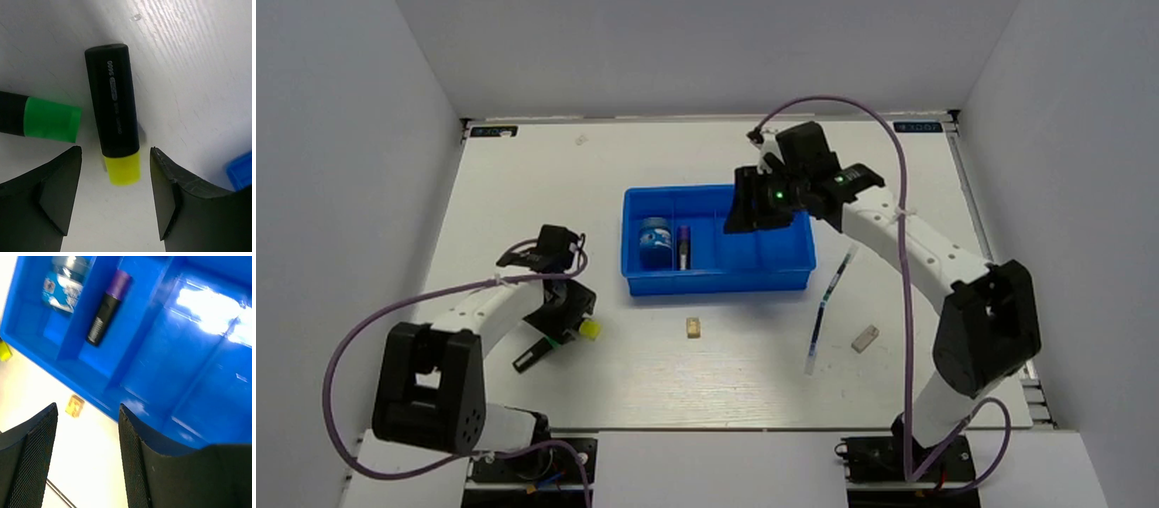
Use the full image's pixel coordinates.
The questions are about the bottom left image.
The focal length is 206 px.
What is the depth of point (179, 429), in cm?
25.9
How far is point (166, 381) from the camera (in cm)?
27.3
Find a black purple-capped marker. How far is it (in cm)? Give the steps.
Location: (105, 311)
Opposite edges: (90, 343), (125, 273)
Apparent size = √((125 − 90)² + (343 − 273)²) = 78 px
Real size ≈ 10.3 cm
Distance from the camera = focal length × real size ÷ apparent size = 206 × 10.3 ÷ 78 = 27.2 cm
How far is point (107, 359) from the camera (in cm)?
30.7
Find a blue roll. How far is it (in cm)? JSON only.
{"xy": [63, 281], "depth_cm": 25.0}
